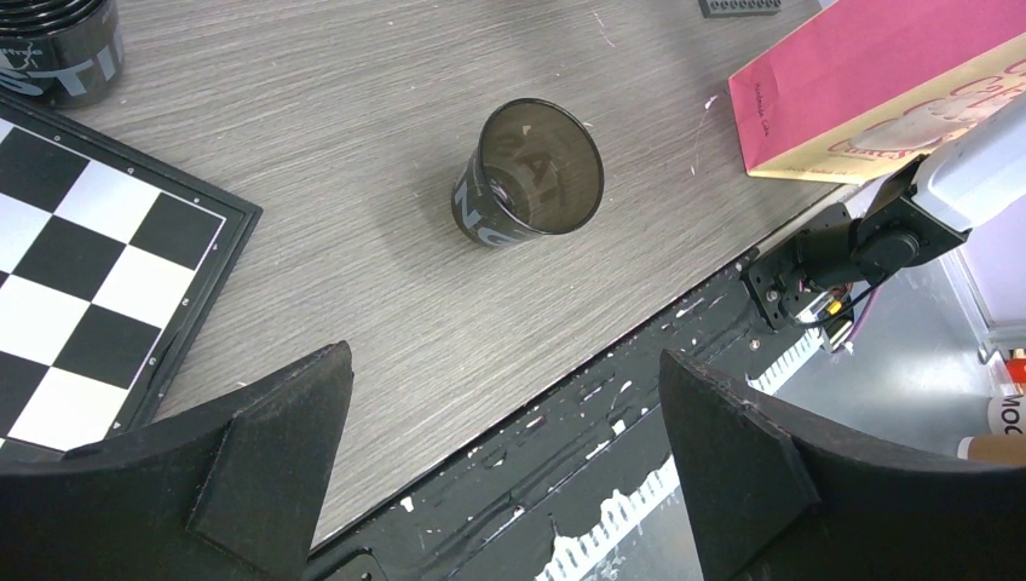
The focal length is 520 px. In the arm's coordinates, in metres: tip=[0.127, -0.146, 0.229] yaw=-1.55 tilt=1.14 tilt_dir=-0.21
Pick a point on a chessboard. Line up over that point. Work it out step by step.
Chessboard: at (126, 235)
Where the gripper would land: (361, 385)
Error right in the image ≈ -0.135 m
Error up in the image ≈ 0.077 m
Image right, in the arm's axes = (cos(yaw), sin(yaw)) = (cos(-1.55), sin(-1.55)) = (0.021, -1.000)
Image up, in the arm's axes = (-sin(yaw), cos(yaw)) = (1.000, 0.021)
Move = error right × image right + error up × image up = -0.135 × (0.021, -1.000) + 0.077 × (1.000, 0.021) = (0.074, 0.137) m
Goal = tip + move = (0.127, -0.146) + (0.074, 0.137) = (0.201, -0.009) m
Length of the move = √(0.074² + 0.137²) = 0.156 m
Lined up before the move (within 0.02 m)? 0.156 ≥ 0.02, so no
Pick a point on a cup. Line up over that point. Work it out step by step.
Cup: at (529, 184)
Where the gripper would land: (361, 385)
Error right in the image ≈ 0.106 m
Error up in the image ≈ 0.147 m
Image right, in the arm's axes = (cos(yaw), sin(yaw)) = (cos(-1.55), sin(-1.55)) = (0.021, -1.000)
Image up, in the arm's axes = (-sin(yaw), cos(yaw)) = (1.000, 0.021)
Move = error right × image right + error up × image up = 0.106 × (0.021, -1.000) + 0.147 × (1.000, 0.021) = (0.149, -0.103) m
Goal = tip + move = (0.127, -0.146) + (0.149, -0.103) = (0.276, -0.249) m
Length of the move = √(0.149² + (-0.103)²) = 0.181 m
Lined up before the move (within 0.02 m)? 0.181 ≥ 0.02, so no
